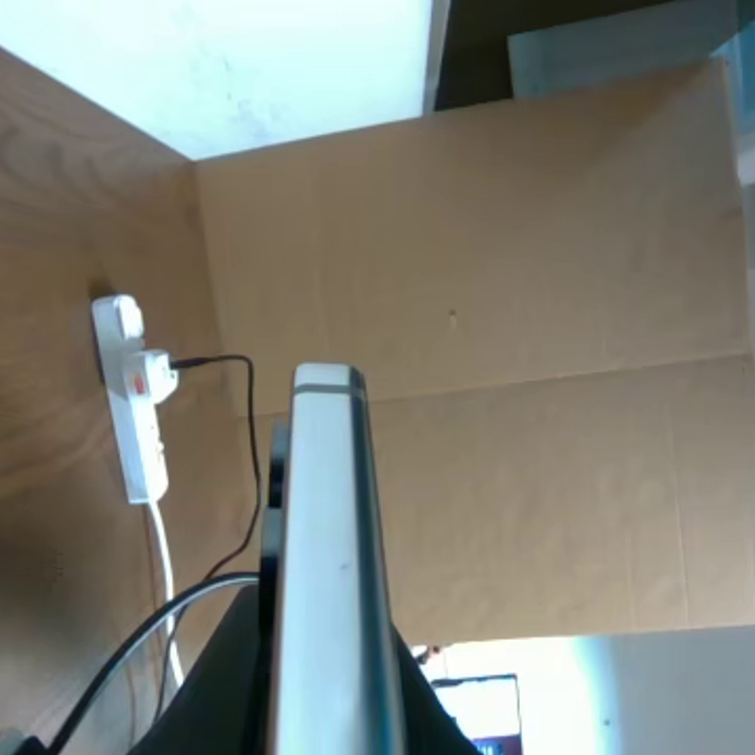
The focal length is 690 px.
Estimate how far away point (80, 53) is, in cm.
59.6
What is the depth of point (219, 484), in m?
0.962
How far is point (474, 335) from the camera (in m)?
1.013
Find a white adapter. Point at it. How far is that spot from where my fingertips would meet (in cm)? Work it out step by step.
Where the fingertips would meet: pixel (303, 621), depth ≈ 9.5 cm
White adapter: pixel (139, 375), depth ≈ 63.9 cm
Forward = object depth - fingertip depth = 63.9 - 9.5 = 54.4 cm
Right of the fingertips ≈ -15.8 cm
Down from the fingertips ≈ -3.7 cm
Total distance = sqrt(forward^2 + right^2 + down^2) = sqrt(54.4^2 + (-15.8)^2 + (-3.7)^2) = 56.8 cm
